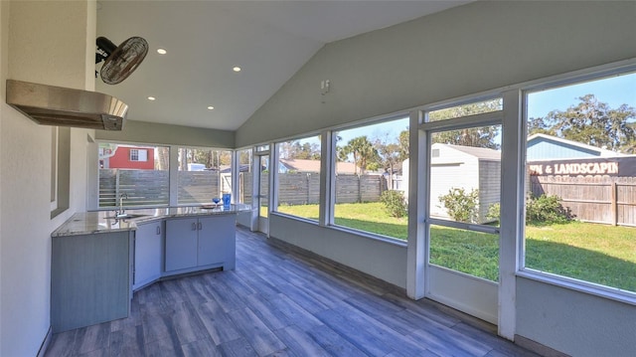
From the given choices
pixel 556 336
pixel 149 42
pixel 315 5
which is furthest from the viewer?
pixel 149 42

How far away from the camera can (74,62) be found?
79.4 inches

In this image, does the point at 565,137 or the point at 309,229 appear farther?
the point at 309,229

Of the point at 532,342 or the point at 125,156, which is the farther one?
the point at 125,156

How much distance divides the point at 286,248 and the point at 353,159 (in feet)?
7.24

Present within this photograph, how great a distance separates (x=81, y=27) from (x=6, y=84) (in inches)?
33.9

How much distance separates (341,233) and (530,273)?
2.34m

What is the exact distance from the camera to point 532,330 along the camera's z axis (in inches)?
90.1

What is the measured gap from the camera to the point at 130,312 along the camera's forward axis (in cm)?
280

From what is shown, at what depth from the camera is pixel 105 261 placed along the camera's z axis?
8.59 ft

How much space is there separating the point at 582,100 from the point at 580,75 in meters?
0.21

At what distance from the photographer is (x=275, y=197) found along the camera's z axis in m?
5.99

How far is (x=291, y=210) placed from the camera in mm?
5527

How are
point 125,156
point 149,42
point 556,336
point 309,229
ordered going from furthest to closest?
point 125,156 → point 309,229 → point 149,42 → point 556,336

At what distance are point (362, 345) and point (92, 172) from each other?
649cm

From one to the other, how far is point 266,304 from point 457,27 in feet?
11.2

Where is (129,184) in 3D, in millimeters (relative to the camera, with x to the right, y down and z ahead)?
(-4303, 136, 6551)

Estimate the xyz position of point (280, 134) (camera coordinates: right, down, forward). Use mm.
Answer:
(-735, -862, 5652)

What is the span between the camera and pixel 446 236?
3074mm

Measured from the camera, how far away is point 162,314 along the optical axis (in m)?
2.79

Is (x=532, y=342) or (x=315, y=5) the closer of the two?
(x=532, y=342)

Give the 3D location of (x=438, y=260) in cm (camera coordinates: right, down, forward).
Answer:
(132, 89, 313)

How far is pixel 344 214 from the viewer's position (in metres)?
4.40
